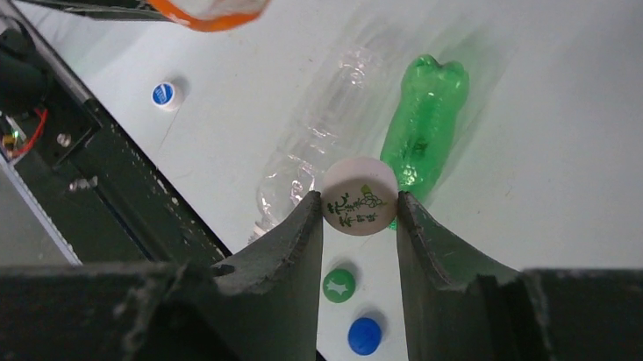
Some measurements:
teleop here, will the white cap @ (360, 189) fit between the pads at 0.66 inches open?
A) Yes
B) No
B
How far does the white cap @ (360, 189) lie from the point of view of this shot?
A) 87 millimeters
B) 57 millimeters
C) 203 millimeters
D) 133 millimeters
D
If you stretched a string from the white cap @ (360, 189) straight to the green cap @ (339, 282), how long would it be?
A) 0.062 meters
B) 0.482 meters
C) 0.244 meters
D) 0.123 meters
C
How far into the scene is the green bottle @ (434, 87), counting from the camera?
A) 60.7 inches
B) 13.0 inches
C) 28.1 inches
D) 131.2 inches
B
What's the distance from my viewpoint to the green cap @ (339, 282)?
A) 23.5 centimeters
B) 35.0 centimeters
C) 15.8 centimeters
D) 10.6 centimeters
B
